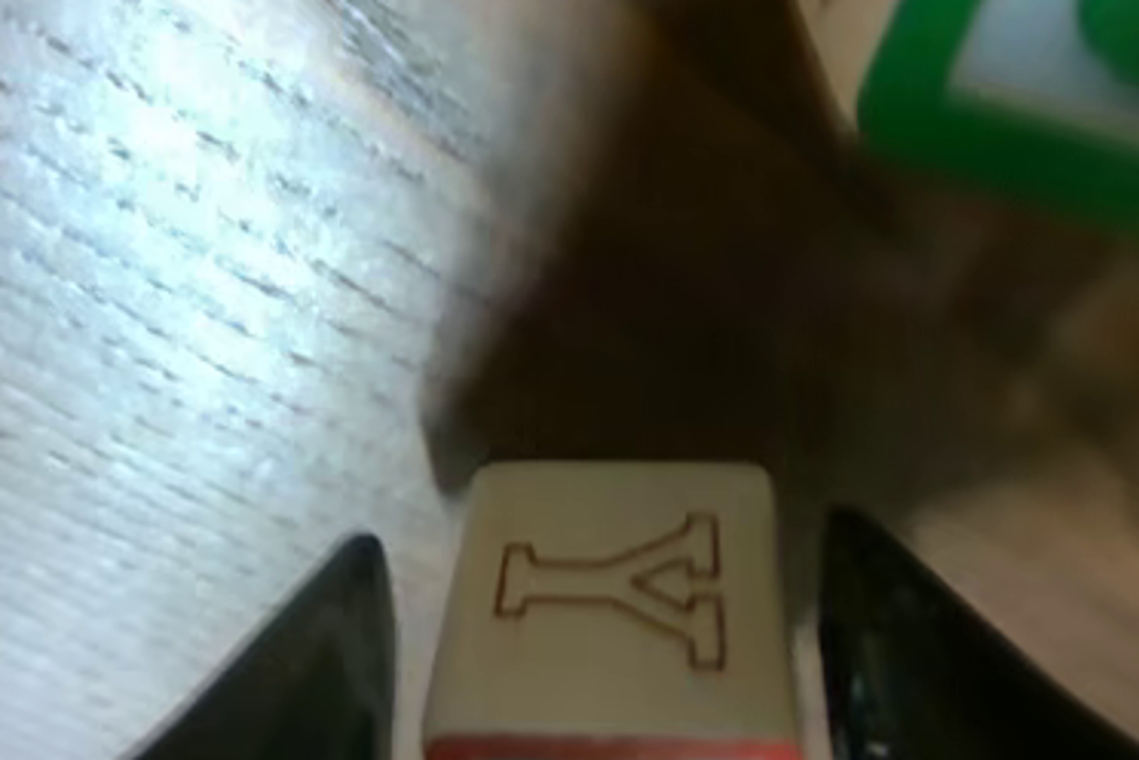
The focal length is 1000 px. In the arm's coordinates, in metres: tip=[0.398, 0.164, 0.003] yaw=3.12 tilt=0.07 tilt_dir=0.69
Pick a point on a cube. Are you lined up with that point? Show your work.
Cube: pixel (610, 675)
Spot straight below the gripper: (576, 602)
Gap right in the picture ≈ 0.004 m
Gap up in the picture ≈ 0.008 m (measured parallel to the ground, though from here the point appears below the landing spot)
Picture right, in the arm's axes = (cos(yaw), sin(yaw)) = (cos(3.12), sin(3.12)) = (-1.000, 0.022)
Picture up, in the arm's axes = (-sin(yaw), cos(yaw)) = (-0.022, -1.000)
Move = gap right × picture right + gap up × picture up = 0.004 × (-1.000, 0.022) + 0.008 × (-0.022, -1.000) = (-0.004, -0.008) m
New position = tip + move = (0.398, 0.164) + (-0.004, -0.008) = (0.394, 0.156) m
Length of the move = √((-0.004)² + (-0.008)²) = 0.009 m
Lined up (within 0.02 m)? 0.009 < 0.02, so yes
